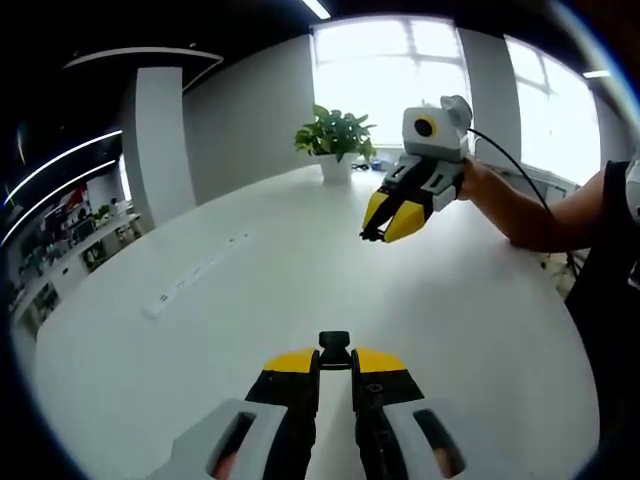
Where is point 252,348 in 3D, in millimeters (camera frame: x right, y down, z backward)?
(-76, 95, -183)

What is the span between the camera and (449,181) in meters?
0.184

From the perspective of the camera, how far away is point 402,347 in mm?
171

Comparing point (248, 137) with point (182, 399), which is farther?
point (248, 137)

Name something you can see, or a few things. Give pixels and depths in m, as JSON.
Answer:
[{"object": "power strip", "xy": [180, 284], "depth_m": 0.288}, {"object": "potted plant", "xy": [335, 146], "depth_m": 0.787}, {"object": "white table", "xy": [200, 330], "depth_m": 0.202}]

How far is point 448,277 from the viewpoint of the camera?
251 millimetres

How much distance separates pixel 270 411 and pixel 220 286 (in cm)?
26.7

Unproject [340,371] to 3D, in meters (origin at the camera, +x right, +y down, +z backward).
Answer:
(0.009, 0.101, -0.157)

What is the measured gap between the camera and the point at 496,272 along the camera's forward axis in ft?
0.793

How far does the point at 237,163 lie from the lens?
8.343 ft

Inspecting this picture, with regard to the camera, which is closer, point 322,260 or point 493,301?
point 493,301

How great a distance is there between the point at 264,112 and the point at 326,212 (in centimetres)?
242.5

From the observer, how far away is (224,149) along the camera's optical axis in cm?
247.6

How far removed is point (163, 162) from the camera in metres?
1.587

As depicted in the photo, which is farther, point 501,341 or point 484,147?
point 484,147

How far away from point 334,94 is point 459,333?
2.601m

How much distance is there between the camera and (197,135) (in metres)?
2.439

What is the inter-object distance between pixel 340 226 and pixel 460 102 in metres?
0.321
